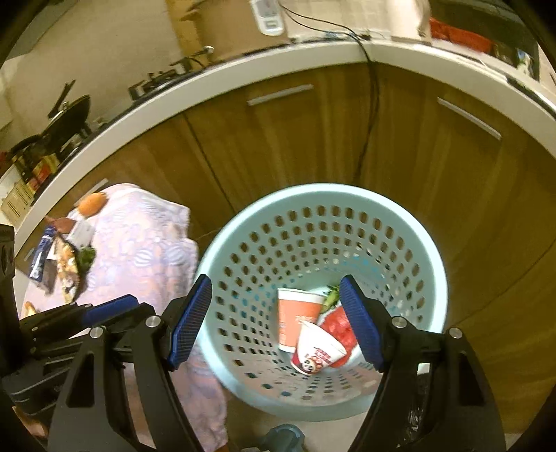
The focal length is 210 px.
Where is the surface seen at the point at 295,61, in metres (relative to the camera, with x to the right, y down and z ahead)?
(0.036, -0.323, 0.326)

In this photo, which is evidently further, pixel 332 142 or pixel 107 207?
pixel 332 142

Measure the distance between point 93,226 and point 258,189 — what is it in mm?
396

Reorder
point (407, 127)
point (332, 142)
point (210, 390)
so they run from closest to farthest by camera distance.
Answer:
point (210, 390) → point (407, 127) → point (332, 142)

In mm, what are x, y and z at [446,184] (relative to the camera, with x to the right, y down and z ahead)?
(357, -88, 343)

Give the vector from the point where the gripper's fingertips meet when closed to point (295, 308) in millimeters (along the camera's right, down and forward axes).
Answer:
(30, 108, 228)

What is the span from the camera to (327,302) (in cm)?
39.6

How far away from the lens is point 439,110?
27.0 centimetres

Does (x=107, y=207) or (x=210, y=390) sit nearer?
(x=210, y=390)

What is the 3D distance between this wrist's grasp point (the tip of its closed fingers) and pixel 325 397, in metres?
0.14

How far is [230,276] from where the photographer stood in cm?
27.1

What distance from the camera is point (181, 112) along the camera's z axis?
1.135ft

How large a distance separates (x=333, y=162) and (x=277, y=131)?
189 millimetres

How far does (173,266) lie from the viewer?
21.4 centimetres

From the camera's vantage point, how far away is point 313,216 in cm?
30.1

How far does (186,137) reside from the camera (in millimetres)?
389

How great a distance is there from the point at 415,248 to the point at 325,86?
38.4 centimetres

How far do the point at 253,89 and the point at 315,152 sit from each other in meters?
0.23

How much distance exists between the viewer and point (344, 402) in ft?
0.41

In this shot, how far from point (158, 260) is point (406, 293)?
294 millimetres

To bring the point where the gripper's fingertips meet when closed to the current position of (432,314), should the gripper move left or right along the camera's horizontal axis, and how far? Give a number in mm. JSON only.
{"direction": "right", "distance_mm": 138}

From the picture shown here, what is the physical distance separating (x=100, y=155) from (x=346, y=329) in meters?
0.59

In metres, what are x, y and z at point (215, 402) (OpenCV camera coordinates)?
(-0.065, 0.187, 0.162)

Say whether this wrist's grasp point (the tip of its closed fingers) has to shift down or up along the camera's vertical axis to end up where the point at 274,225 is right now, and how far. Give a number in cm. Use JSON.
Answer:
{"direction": "up", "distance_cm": 3.7}

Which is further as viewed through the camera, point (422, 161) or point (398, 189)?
point (398, 189)

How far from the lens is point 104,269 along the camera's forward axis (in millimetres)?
205

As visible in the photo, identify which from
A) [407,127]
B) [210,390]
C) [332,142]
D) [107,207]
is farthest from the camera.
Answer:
[332,142]
